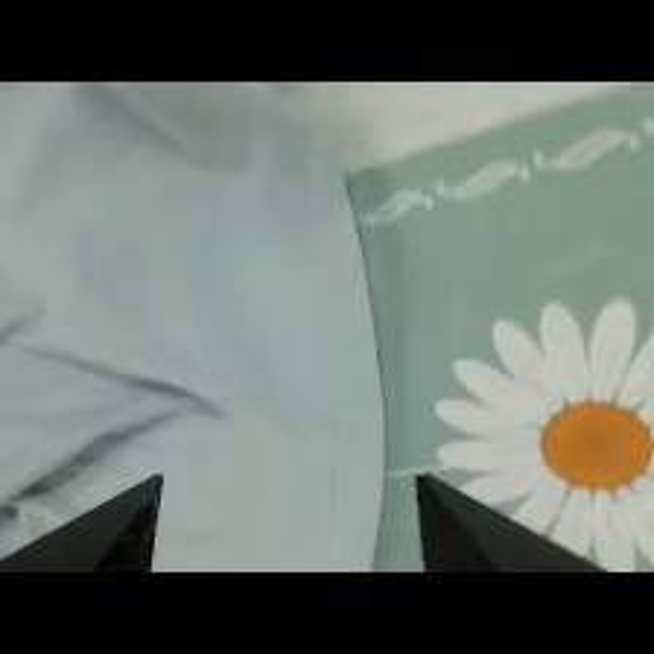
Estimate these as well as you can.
Q: I need the actual distance from the spot at pixel 617,500 to the spot at pixel 337,322, not the on-screen one.
A: Around 138 mm, point to point.
Q: Need depth of the spot at pixel 261,383 from the camera.
A: Close to 324 mm.
Q: How far is it from the spot at pixel 401,378 over to the spot at pixel 261,383?
A: Around 69 mm.
Q: What's the distance from my viewpoint to the spot at pixel 617,500?
A: I'd estimate 276 mm.
Q: The spot at pixel 337,322 or the spot at pixel 605,331: which one is nearer the camera?
A: It looks like the spot at pixel 605,331 is nearer.
Q: the camera and the spot at pixel 331,223 more than 160 mm apart?
A: yes
Q: If I'm looking through this camera, how far away is the spot at pixel 401,378?
A: It's about 297 mm away.
